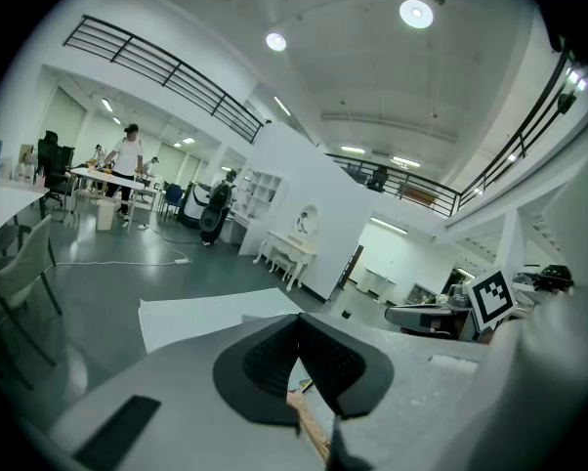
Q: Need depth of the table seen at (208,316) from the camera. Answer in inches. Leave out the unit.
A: 18
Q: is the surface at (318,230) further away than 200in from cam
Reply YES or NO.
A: NO
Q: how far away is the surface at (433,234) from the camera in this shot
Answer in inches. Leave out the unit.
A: 114
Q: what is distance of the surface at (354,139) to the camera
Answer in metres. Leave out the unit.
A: 4.65
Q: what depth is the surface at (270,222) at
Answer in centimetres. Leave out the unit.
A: 321
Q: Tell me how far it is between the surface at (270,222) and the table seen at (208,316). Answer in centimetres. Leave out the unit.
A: 282
